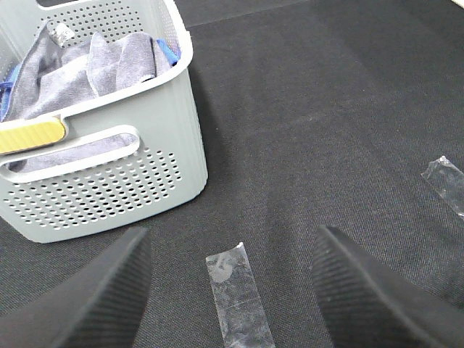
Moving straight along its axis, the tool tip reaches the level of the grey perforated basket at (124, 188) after 9.6 in.
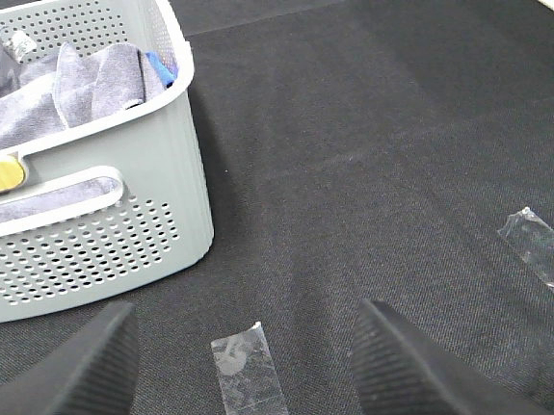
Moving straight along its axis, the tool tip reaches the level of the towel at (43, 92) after 15.4 in.
